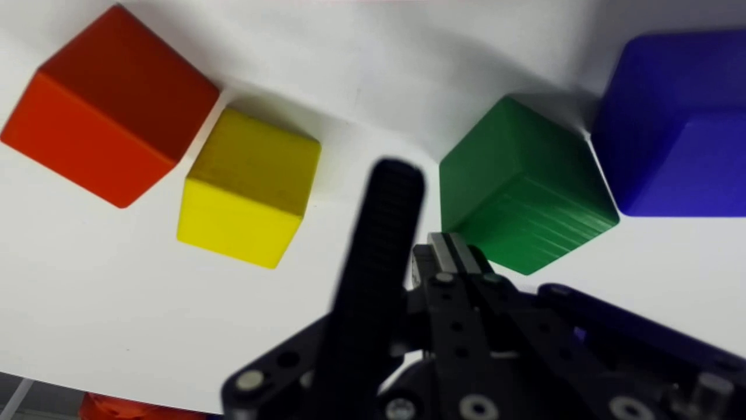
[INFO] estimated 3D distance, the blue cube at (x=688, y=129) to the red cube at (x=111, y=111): 0.187 m
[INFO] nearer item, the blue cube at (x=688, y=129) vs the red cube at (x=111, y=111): the blue cube
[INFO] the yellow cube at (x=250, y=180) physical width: 0.049 m
